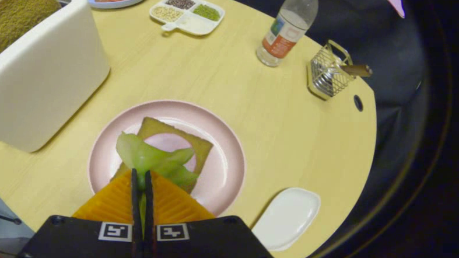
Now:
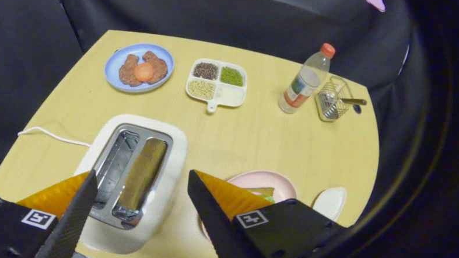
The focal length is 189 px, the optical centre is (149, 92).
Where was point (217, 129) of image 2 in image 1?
[167, 52]
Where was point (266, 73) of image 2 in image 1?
[253, 25]
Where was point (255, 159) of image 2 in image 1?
[200, 94]
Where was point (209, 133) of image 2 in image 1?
[154, 53]
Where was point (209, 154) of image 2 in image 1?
[144, 74]
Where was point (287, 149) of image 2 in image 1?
[252, 100]
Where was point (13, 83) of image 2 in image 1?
hidden
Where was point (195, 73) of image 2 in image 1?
[168, 2]
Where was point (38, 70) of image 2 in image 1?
hidden
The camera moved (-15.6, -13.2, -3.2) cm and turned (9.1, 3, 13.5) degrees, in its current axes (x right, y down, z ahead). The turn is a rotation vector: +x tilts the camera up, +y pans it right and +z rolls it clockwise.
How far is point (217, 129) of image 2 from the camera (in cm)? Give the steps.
Same point in image 1: (167, 52)
Lens distortion: too large to triangulate
Depth ≈ 39.9 cm
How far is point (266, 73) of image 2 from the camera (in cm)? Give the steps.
Same point in image 1: (253, 25)
Lens distortion: too large to triangulate
Depth ≈ 50.6 cm
